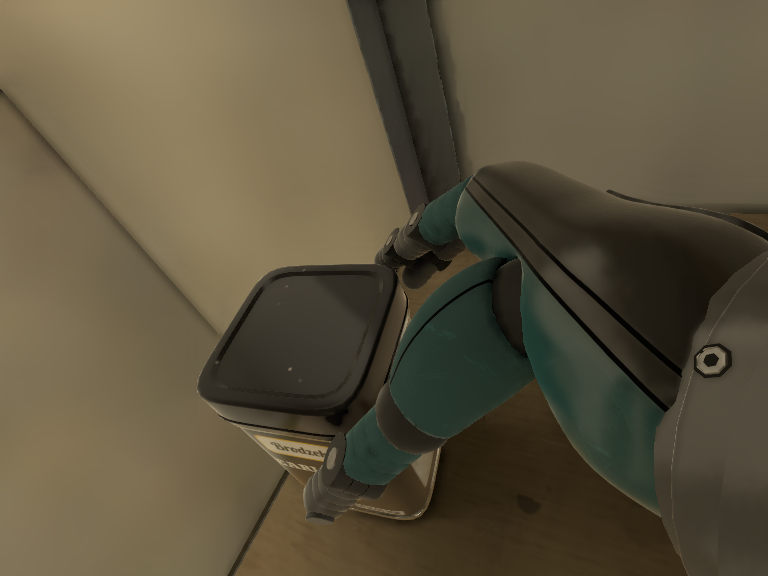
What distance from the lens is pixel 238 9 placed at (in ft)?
1.18

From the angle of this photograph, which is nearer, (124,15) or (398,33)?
(398,33)

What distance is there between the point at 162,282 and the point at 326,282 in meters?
0.75

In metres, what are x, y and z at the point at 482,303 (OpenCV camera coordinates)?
(0.020, 0.003, 0.088)

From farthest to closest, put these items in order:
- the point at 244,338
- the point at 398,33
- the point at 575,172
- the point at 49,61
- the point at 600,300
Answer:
the point at 49,61 > the point at 575,172 > the point at 398,33 > the point at 244,338 > the point at 600,300

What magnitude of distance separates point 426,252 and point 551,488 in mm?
136

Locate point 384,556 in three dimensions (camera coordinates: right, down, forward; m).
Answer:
(0.000, 0.136, 0.217)

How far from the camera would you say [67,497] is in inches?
28.29

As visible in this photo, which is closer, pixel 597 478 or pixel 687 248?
pixel 687 248

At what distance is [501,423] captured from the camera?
0.809 feet

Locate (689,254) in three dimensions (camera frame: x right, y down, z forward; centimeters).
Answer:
(4.3, -0.5, 6.0)

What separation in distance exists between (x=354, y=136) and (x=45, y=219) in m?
0.55

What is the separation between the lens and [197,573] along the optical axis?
976mm

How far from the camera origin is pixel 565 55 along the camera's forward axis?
11.32 inches

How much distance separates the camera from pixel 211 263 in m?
0.72

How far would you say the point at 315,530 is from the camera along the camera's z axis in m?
0.23

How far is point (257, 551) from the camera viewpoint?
236mm

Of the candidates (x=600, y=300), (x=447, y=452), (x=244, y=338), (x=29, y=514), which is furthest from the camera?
(x=29, y=514)

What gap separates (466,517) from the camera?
218 millimetres

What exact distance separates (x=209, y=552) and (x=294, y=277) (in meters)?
1.07

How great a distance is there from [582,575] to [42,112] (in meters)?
0.78

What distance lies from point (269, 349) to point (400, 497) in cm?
9.8

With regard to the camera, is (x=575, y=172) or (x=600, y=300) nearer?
(x=600, y=300)
